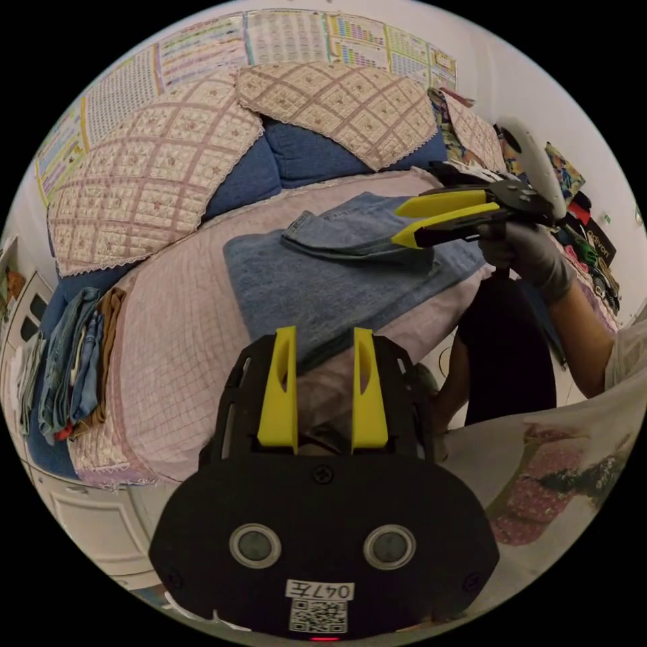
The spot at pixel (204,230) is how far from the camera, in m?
0.62

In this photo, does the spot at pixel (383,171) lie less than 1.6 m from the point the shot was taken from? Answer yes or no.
Yes

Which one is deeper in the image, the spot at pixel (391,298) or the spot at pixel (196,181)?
spot at pixel (196,181)

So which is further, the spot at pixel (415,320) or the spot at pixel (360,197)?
spot at pixel (360,197)

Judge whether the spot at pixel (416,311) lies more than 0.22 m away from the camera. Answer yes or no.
Yes

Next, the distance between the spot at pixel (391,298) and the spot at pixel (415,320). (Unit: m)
0.08

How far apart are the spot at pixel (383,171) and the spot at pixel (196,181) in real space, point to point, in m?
0.96

